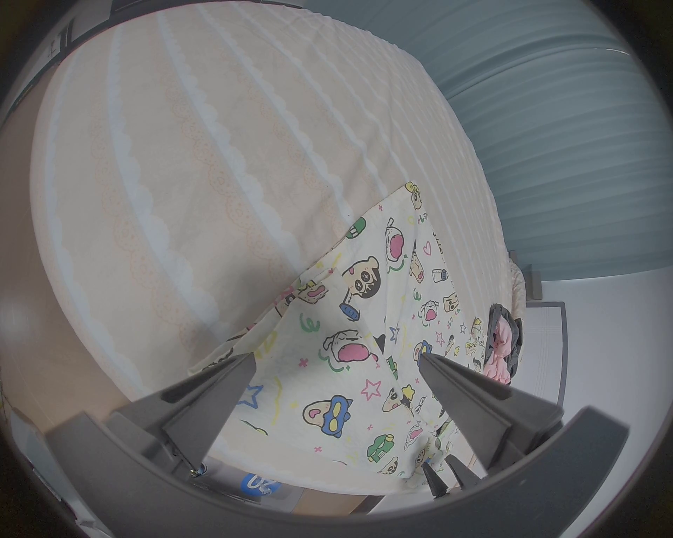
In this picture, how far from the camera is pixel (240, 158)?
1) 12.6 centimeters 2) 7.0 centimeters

1) 12.6 centimeters

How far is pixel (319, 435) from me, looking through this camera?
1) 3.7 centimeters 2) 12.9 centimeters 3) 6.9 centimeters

2) 12.9 centimeters

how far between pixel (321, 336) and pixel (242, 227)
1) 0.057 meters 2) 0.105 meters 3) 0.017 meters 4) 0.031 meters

2) 0.105 meters

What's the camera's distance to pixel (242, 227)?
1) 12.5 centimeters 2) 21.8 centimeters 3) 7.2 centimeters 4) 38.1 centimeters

1) 12.5 centimeters

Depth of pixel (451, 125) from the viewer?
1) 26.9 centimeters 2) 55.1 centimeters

2) 55.1 centimeters

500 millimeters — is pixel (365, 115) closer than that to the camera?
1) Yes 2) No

1) Yes

